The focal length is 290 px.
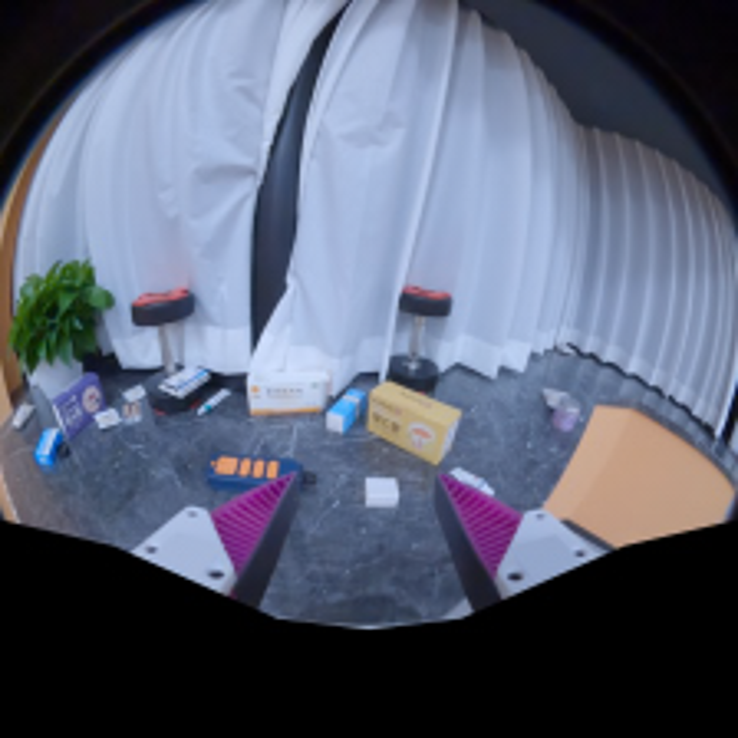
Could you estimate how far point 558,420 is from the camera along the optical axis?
669mm

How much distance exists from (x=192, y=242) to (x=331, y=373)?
437 mm

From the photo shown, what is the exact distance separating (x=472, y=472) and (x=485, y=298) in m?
0.584

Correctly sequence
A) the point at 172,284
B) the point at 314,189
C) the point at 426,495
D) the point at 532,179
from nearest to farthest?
the point at 426,495, the point at 314,189, the point at 172,284, the point at 532,179

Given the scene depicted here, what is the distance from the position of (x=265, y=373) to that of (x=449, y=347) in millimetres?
572

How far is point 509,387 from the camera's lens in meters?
0.903

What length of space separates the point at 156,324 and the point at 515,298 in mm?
991

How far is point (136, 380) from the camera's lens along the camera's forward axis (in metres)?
0.653

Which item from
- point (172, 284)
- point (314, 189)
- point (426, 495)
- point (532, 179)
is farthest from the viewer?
point (532, 179)

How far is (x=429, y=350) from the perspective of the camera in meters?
0.892

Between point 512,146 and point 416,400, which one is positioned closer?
point 416,400

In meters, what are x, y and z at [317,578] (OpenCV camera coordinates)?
(-0.067, 0.275, 0.297)

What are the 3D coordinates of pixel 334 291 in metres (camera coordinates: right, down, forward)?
(-0.074, -0.162, 0.595)

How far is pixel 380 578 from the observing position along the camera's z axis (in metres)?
0.308

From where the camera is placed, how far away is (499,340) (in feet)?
2.902

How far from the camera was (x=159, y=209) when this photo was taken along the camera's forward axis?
1.380 feet

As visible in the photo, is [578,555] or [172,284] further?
[172,284]

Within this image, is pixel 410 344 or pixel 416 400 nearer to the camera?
pixel 416 400

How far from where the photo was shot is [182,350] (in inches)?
25.13

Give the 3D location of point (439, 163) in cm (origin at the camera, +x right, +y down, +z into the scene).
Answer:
(18.4, -53.5, 59.6)

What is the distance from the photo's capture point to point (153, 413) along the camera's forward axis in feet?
1.790

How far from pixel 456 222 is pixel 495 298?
0.289 m

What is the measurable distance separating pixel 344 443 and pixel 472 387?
1.607ft
